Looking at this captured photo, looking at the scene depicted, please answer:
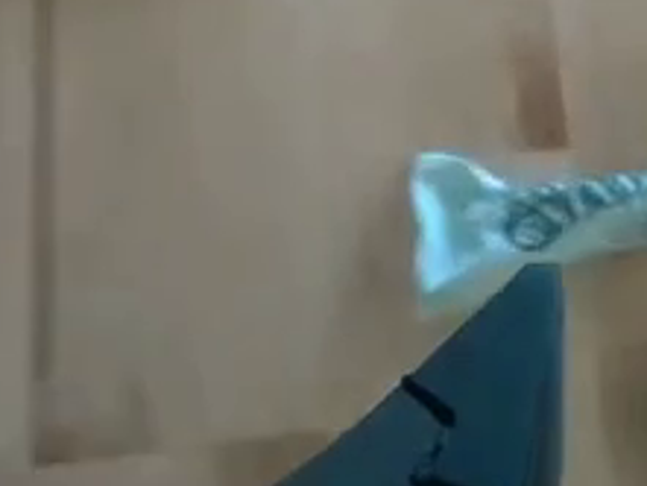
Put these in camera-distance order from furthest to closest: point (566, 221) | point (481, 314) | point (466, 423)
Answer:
point (566, 221), point (481, 314), point (466, 423)

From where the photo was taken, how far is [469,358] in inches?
3.14

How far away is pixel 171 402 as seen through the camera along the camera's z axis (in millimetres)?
155

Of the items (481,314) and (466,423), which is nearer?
(466,423)

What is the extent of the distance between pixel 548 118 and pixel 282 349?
0.060 metres

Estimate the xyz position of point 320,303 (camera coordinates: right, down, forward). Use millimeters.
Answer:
(0, 9, 159)

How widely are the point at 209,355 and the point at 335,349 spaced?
0.019 metres

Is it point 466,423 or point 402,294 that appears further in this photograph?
point 402,294

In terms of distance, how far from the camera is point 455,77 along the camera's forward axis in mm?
167

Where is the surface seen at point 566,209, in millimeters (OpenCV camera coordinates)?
(39, -5, 149)

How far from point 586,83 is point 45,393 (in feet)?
0.332

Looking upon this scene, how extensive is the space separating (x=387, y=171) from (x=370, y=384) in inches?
1.39

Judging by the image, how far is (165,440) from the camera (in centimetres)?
15.4

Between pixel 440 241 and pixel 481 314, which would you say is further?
pixel 440 241

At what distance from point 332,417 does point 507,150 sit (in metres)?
0.053

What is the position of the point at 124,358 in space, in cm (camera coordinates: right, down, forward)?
(-2.8, 1.7, 15.6)

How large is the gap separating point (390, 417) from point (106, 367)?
0.091 meters

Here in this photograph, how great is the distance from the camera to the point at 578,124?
0.547 feet

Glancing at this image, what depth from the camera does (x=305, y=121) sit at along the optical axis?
0.539 feet

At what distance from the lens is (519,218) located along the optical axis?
0.150 meters

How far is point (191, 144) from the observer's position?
16.2cm

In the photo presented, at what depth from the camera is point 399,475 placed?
0.206 feet

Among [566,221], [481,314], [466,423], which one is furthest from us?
[566,221]
